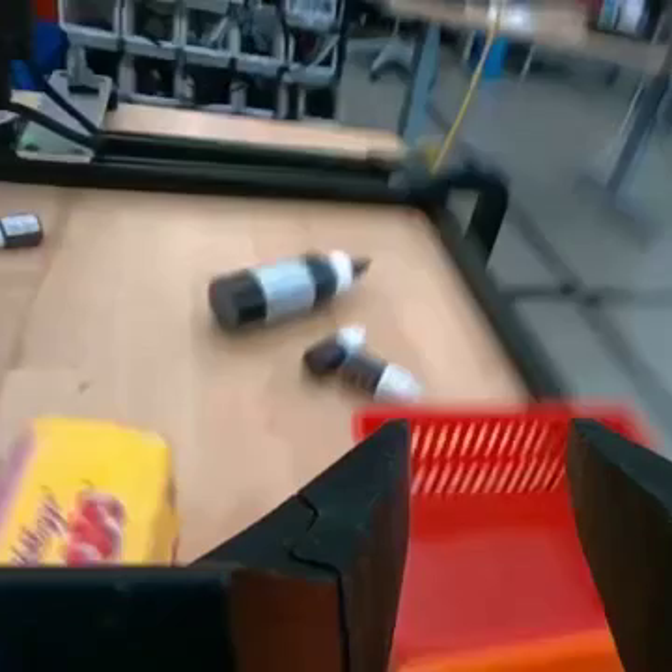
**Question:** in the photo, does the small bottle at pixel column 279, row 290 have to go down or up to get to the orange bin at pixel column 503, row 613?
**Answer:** down

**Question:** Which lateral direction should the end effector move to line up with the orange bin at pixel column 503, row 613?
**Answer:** right

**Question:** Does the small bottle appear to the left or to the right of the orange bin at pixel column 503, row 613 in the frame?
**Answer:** left

